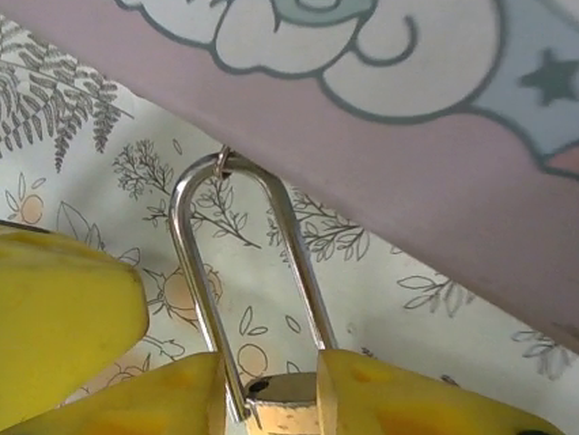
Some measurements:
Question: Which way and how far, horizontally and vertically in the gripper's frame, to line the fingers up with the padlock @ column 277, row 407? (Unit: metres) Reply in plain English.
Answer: The in-plane displacement from the gripper axis to the padlock @ column 277, row 407 amounts to 0.002 metres right and 0.022 metres down.

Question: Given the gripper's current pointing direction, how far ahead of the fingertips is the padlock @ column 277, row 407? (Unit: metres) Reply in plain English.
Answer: In the gripper's forward direction, the gap from the tips to the padlock @ column 277, row 407 measures 0.012 metres.

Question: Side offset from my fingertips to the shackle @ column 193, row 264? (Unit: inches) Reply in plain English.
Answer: Seen from the wrist camera, the shackle @ column 193, row 264 is offset from the fingertips by 0.6 inches left.

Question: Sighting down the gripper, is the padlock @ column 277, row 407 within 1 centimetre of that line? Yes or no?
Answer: No

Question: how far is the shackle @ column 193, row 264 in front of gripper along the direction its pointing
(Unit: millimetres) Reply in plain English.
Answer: The approach-axis offset between the TCP and the shackle @ column 193, row 264 is 25 millimetres.

